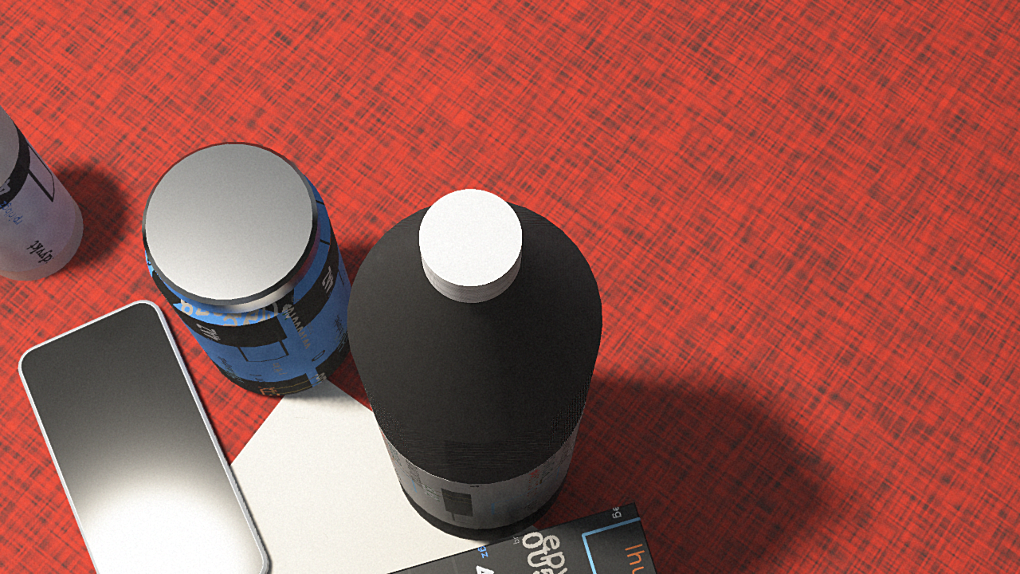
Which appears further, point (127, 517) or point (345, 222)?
point (345, 222)

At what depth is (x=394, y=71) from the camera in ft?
2.52

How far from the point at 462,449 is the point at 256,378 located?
220 millimetres

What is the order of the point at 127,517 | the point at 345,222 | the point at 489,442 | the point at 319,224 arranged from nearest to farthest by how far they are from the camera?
the point at 489,442 < the point at 319,224 < the point at 127,517 < the point at 345,222

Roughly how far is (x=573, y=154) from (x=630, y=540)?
24.3 centimetres

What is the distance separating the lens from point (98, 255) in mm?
732

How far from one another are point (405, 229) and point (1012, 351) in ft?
1.28

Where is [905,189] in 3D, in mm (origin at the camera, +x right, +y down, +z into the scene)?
(212, -52, 748)

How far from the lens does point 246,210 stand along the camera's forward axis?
0.58 metres

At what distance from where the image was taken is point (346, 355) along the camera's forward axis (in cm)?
70.8

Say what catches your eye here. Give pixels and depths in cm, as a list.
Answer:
- bottle (476,359): 43.7 cm

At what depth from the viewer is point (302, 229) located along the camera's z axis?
0.58m

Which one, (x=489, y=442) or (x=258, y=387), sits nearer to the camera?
(x=489, y=442)

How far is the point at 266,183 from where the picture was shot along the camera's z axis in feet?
1.92

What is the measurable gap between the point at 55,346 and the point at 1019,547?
49.3 cm

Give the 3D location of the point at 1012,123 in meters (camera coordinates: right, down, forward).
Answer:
(0.274, -0.089, 0.760)

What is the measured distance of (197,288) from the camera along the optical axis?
1.869ft

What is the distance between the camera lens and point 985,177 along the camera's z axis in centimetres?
75.0
